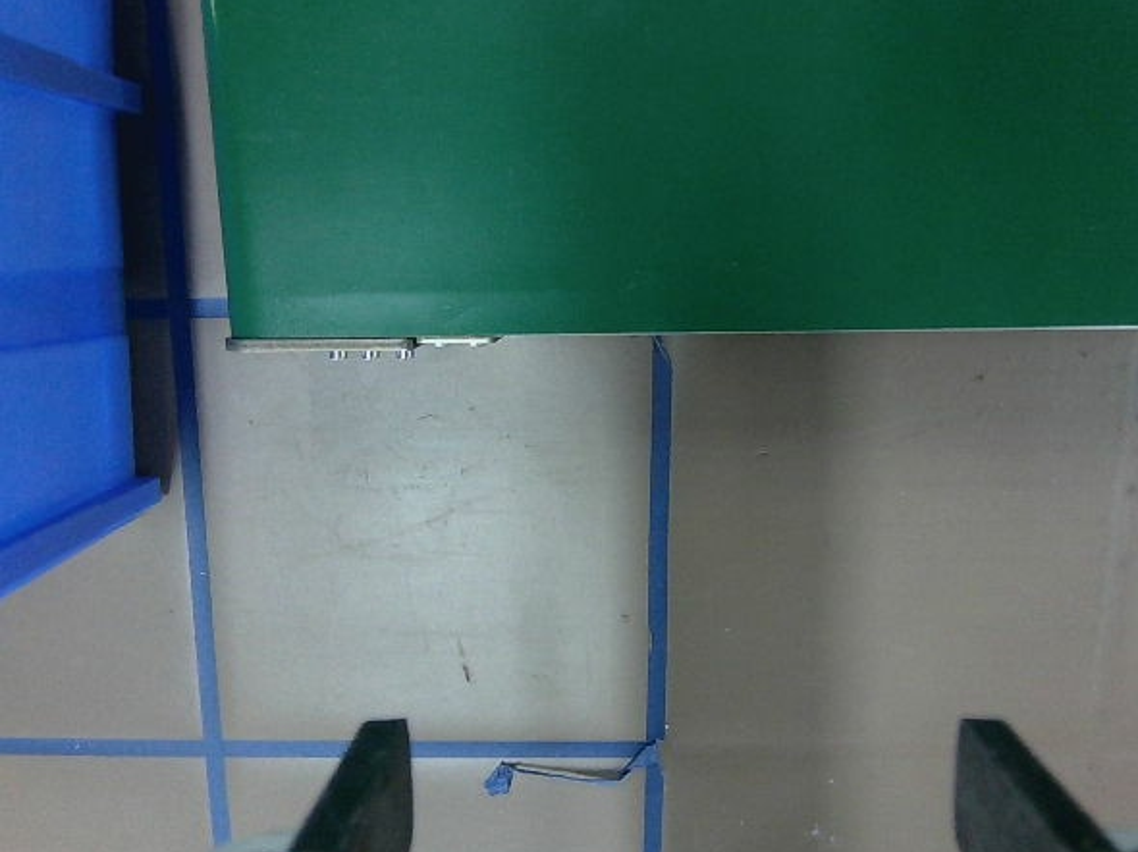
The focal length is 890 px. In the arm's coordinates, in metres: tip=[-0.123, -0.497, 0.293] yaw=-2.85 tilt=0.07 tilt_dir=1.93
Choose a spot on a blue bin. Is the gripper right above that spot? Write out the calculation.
Blue bin: at (70, 490)
Where the gripper would land: (644, 427)
Gap right in the picture: about -0.251 m
Gap up in the picture: about -0.013 m
Picture right, in the arm's axes = (cos(yaw), sin(yaw)) = (cos(-2.85), sin(-2.85)) = (-0.958, -0.287)
Picture up, in the arm's axes = (-sin(yaw), cos(yaw)) = (0.287, -0.958)
Move = gap right * picture right + gap up * picture up = -0.251 * (-0.958, -0.287) + (-0.013) * (0.287, -0.958) = (0.237, 0.084) m
Goal = tip + move = (-0.123, -0.497) + (0.237, 0.084) = (0.114, -0.413) m
Length of the move = sqrt(0.237^2 + 0.084^2) = 0.251 m
Lined up (within 0.02 m)? 0.251 >= 0.02, so no
